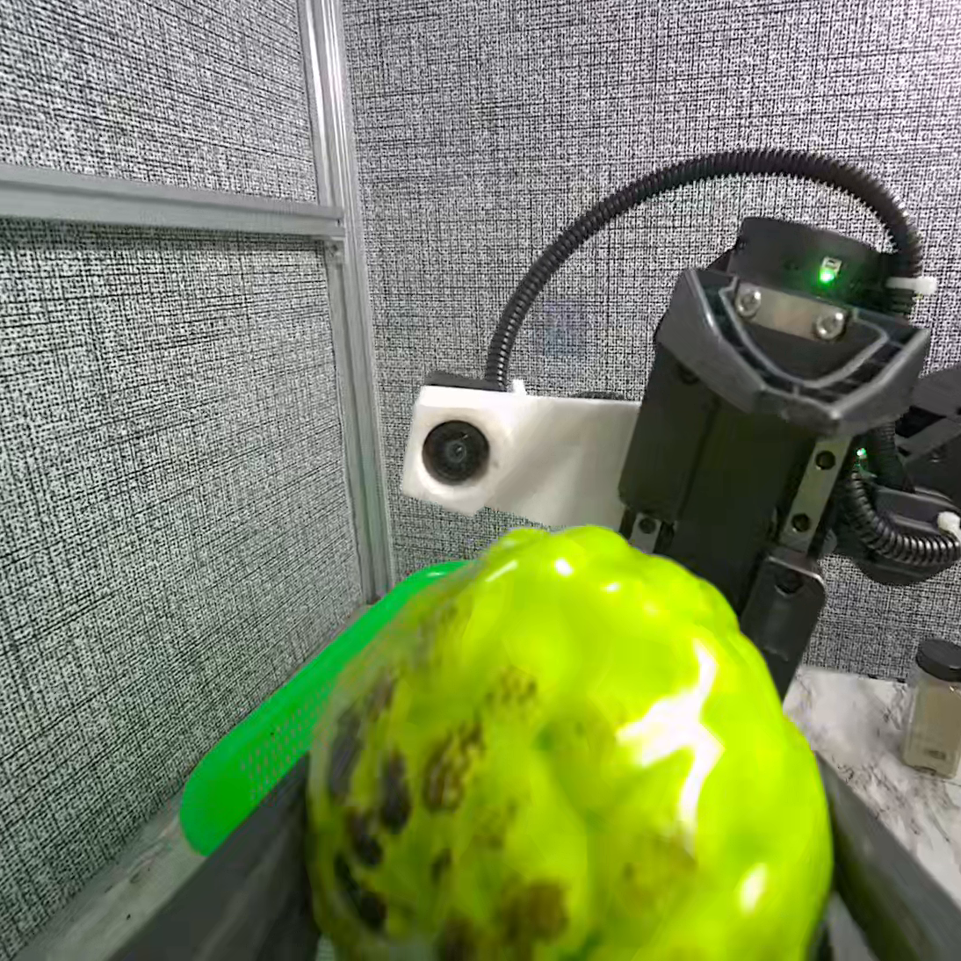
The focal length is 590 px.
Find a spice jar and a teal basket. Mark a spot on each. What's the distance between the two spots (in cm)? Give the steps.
Spice jar: pixel (936, 725), depth ≈ 51.5 cm
Teal basket: pixel (245, 765), depth ≈ 43.4 cm
Difference in the image plane ≈ 56.2 cm
Depth difference = 51.5 - 43.4 = 8.1 cm
Straight-line distance = √(difference in the image plane² + depth difference²) = √(56.2² + 8.1²) = 56.8 cm
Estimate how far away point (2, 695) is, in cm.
40.8
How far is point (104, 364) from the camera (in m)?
0.462
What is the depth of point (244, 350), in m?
0.604
